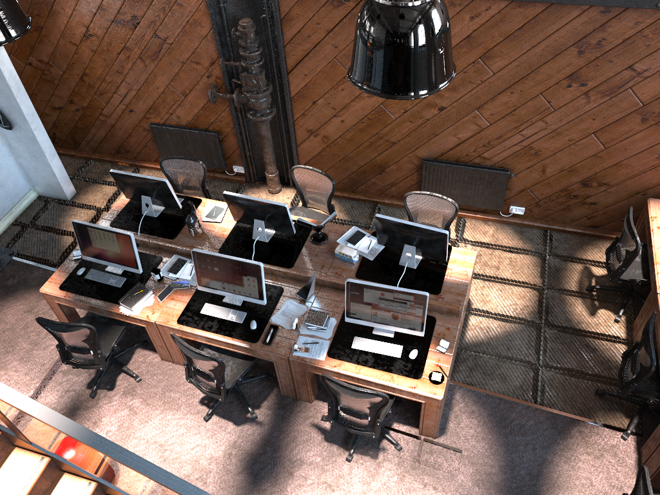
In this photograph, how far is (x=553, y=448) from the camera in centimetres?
507

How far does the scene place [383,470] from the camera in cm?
504

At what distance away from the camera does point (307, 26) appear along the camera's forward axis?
19.9 ft

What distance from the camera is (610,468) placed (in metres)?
4.92

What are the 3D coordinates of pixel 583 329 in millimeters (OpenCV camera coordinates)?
(2635, 847, 5938)

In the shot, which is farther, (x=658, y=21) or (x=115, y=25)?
(x=115, y=25)

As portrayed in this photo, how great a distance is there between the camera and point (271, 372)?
580 centimetres

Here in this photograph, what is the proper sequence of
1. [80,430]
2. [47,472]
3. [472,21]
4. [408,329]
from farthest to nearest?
1. [472,21]
2. [408,329]
3. [47,472]
4. [80,430]

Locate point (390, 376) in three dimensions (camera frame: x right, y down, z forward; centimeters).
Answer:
(51, 110, 485)

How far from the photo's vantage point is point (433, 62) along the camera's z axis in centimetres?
220

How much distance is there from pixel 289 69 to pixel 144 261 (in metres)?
2.67

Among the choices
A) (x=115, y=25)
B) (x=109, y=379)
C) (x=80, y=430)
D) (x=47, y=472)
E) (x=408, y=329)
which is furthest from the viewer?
(x=115, y=25)

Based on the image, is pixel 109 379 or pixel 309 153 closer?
pixel 109 379

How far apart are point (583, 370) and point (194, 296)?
12.7 feet

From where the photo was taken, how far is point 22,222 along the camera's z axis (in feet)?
25.2

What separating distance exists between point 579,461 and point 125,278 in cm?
460

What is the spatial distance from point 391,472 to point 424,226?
7.26 feet

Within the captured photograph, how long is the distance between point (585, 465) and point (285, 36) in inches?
202

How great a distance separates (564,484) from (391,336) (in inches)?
75.0

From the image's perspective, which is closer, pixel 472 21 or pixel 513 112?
pixel 472 21

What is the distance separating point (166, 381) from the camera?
19.0 feet

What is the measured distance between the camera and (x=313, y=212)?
6785mm

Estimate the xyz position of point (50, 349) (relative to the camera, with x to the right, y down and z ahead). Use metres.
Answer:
(-3.02, 1.10, 6.19)
